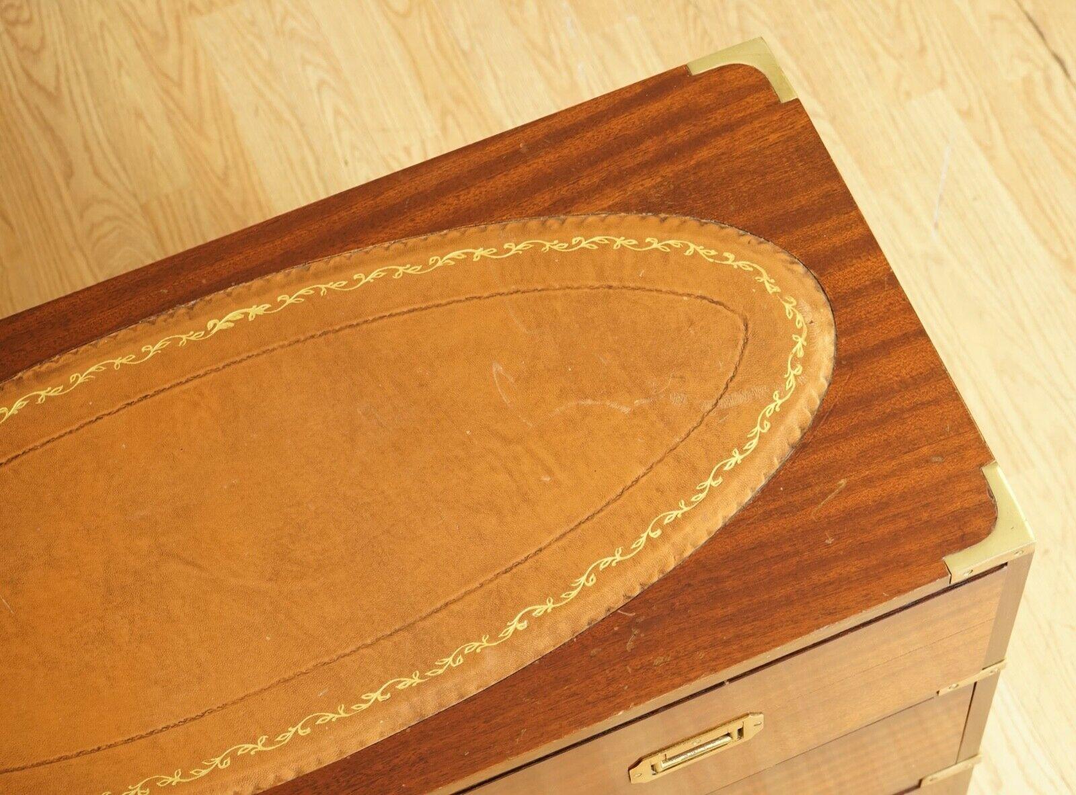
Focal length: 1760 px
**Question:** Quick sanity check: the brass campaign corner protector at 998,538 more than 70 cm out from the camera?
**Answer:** yes

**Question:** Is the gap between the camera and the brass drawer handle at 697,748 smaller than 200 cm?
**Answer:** yes

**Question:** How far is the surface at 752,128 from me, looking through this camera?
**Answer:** 115.9 cm

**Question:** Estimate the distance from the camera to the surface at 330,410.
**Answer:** 109.1 cm

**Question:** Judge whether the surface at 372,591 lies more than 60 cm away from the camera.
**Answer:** yes

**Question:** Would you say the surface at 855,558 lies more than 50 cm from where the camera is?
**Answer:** yes

